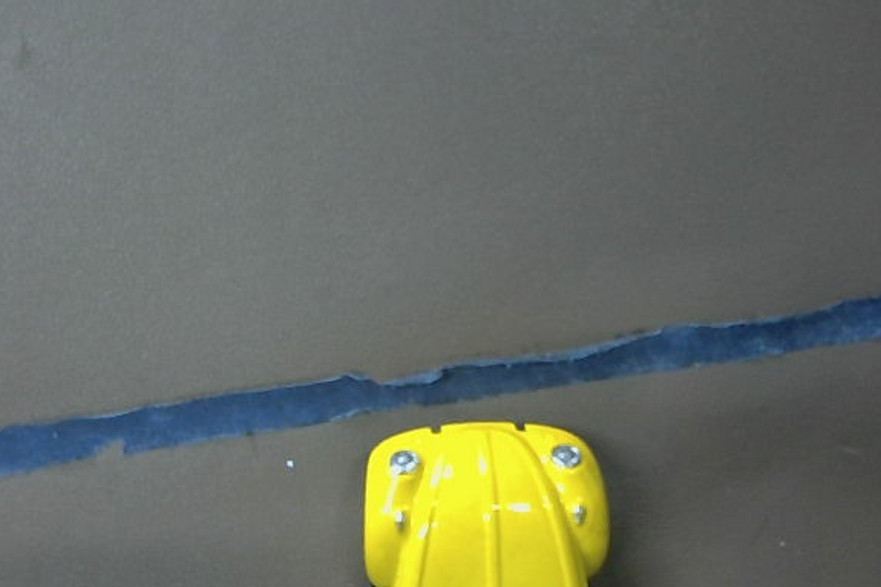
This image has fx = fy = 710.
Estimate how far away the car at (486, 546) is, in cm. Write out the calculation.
Real span ≈ 4.6 cm
Edge pixels: (365, 546), (607, 546)
Apparent span = 607 − 365 = 242 px
Depth = focal length × real span ÷ apparent span = 710 × 4.6 ÷ 242 = 13.5 cm
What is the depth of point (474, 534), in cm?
13.1
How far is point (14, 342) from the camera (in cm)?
14.8
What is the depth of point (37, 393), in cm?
14.8
